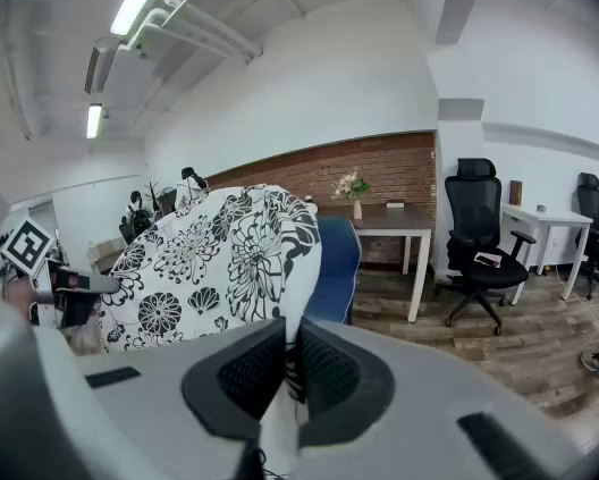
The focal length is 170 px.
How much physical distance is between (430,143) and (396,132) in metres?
0.36

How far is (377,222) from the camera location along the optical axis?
1.11 metres

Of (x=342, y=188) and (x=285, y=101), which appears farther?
(x=285, y=101)

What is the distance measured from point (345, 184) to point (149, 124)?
465.5 cm

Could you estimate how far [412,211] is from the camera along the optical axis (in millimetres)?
1280

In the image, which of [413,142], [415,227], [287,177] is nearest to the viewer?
[415,227]

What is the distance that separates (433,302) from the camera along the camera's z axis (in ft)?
4.25

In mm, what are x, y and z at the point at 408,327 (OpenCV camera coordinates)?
(858, 685, 1142)

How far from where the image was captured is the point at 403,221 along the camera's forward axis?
1069 millimetres

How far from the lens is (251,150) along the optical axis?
1972mm

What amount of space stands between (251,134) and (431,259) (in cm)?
260.4

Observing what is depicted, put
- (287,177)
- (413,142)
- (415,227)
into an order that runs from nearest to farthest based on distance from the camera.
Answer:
1. (415,227)
2. (413,142)
3. (287,177)

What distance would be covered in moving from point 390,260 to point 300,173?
1490 millimetres

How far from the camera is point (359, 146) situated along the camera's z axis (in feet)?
5.16

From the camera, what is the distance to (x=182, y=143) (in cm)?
247.6

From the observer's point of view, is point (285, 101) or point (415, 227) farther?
point (285, 101)

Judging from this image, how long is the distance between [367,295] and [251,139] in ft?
7.35

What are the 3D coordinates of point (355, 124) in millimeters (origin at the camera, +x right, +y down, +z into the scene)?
(547, -1102, 1412)

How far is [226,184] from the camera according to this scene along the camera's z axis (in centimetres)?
247.9

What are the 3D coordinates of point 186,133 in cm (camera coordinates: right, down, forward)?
(-196.5, -186.7, 234.7)

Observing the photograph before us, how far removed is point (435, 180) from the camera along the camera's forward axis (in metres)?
1.39

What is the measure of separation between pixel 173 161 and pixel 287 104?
2.69 metres

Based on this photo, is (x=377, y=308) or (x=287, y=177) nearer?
(x=377, y=308)
